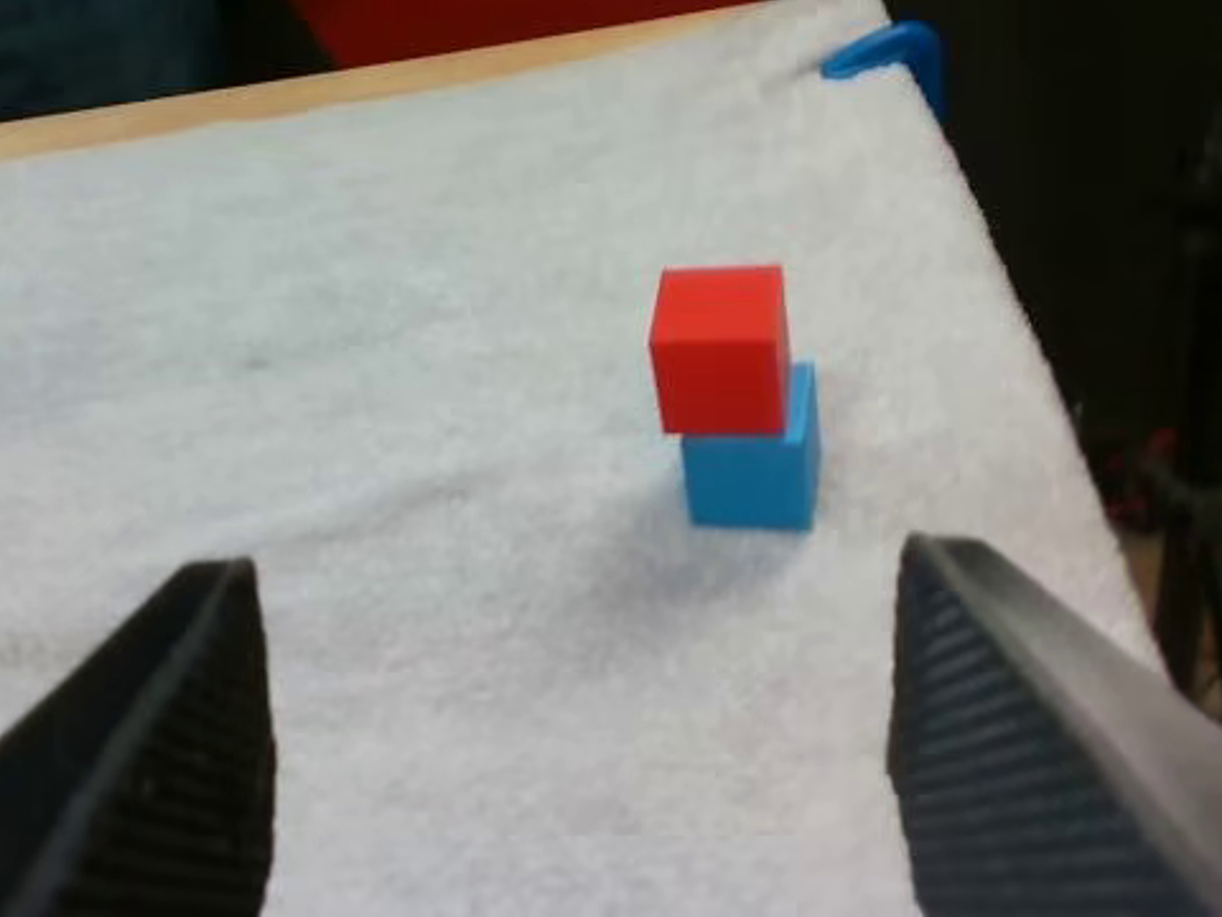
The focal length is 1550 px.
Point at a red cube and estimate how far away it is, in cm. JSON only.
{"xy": [716, 317], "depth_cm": 47.7}
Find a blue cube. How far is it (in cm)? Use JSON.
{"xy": [744, 482], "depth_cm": 49.9}
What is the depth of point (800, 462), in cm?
48.7
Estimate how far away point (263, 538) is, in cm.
54.4
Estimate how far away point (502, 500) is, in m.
0.539
